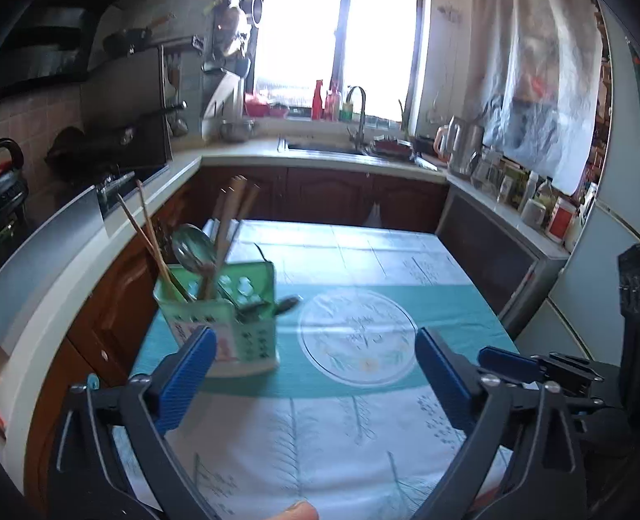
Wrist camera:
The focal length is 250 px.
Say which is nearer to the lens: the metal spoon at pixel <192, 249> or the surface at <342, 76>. metal spoon at pixel <192, 249>
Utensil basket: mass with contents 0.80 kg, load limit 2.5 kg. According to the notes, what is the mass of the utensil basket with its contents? The utensil basket with its contents has a mass of 0.80 kg.
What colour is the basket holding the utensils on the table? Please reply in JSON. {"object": "utensil basket", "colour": "green"}
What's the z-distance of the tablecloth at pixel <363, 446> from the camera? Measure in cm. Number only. 26.1
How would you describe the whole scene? This is a home kitchen with wooden cabinets and a pale countertop running around a table with a patterned cover. A bright window sits above the sink, and pans and a stove are on the left. Bottles, jars and a kettle-like metal container line the counter on the right.
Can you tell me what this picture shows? It shows a kitchen with a covered table in the middle, a basket of utensils on it, and dark gripper jaws in the foreground.
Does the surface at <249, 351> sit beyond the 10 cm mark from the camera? yes
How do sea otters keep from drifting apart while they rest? Sea otters often wrap themselves in kelp, and some hold paws, so they don't drift apart.
